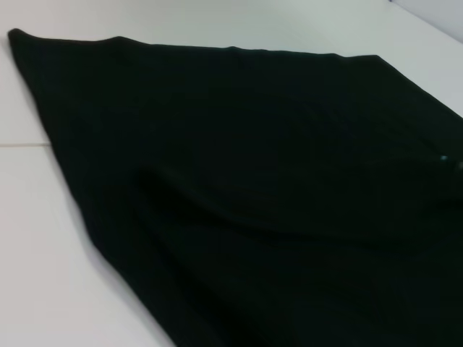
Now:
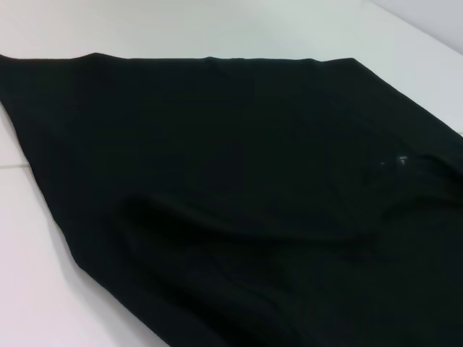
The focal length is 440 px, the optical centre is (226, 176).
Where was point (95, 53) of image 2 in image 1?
[119, 36]
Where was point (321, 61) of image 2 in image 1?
[345, 57]
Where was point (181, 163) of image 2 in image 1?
[200, 147]
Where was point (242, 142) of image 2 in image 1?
[262, 130]
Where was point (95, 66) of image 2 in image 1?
[117, 49]
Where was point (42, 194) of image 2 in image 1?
[60, 170]
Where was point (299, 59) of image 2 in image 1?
[323, 54]
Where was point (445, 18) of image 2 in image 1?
out of view
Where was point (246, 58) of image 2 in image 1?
[269, 50]
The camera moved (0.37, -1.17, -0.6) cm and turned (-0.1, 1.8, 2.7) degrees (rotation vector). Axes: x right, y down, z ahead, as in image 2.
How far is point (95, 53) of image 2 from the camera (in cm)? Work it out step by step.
In image 1: (119, 36)
Lens distortion: small
Corrected for the turn = (119, 36) rotated by (0.1, -1.8, -2.7) degrees = (98, 40)
Disparity in y = 40 - 53 = -13 px
Pixels from centre = 40 - 176 = -136 px
Depth = (focal length * move down - pixels from centre * move ahead) / disparity = (440 * (-1.17) - (-136) * (-0.6)) / (-13) = (-514.8 - 81.6) / (-13) = -596.4 / (-13) = 45.9 cm
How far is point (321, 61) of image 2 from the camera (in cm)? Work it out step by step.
In image 1: (345, 57)
Lens distortion: small
Corrected for the turn = (345, 57) rotated by (0.1, -1.8, -2.7) degrees = (325, 52)
Disparity in y = 52 - 61 = -9 px, too small to triangulate
Depth: about 64.6 cm
